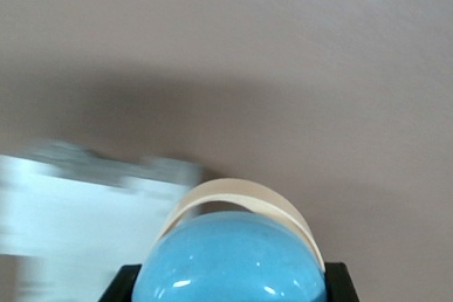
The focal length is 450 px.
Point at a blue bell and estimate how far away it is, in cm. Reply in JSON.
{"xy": [231, 297], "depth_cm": 11.5}
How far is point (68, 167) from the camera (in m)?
0.189
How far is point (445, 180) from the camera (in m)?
0.217
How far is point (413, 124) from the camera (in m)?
0.213
